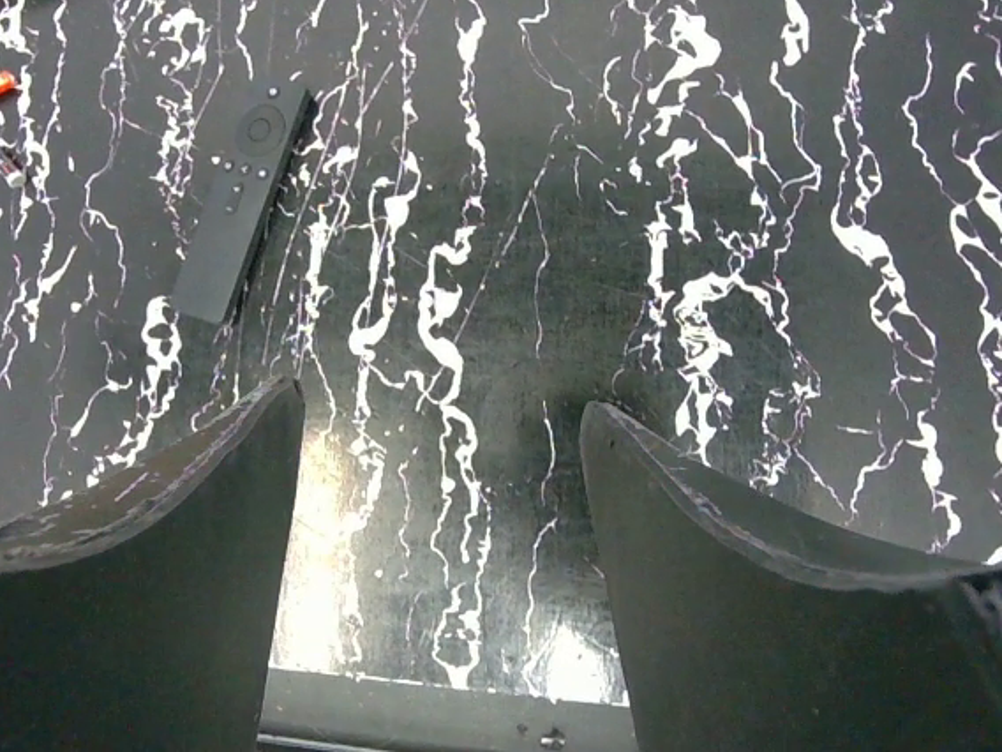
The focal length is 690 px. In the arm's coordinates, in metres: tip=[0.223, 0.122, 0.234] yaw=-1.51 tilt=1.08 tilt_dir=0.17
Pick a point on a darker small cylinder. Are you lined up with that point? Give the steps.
Darker small cylinder: at (2, 163)
Spot straight below the gripper: (534, 455)
Gap right in the picture ≈ -0.332 m
Gap up in the picture ≈ 0.191 m
Picture right, in the arm's axes = (cos(yaw), sin(yaw)) = (cos(-1.51), sin(-1.51)) = (0.061, -0.998)
Picture up, in the arm's axes = (-sin(yaw), cos(yaw)) = (0.998, 0.061)
Move = gap right × picture right + gap up × picture up = -0.332 × (0.061, -0.998) + 0.191 × (0.998, 0.061) = (0.170, 0.343) m
Target = tip + move = (0.223, 0.122) + (0.170, 0.343) = (0.393, 0.465) m
Length of the move = √(0.170² + 0.343²) = 0.383 m
Lined up (within 0.02 m)? 0.383 ≥ 0.02, so no
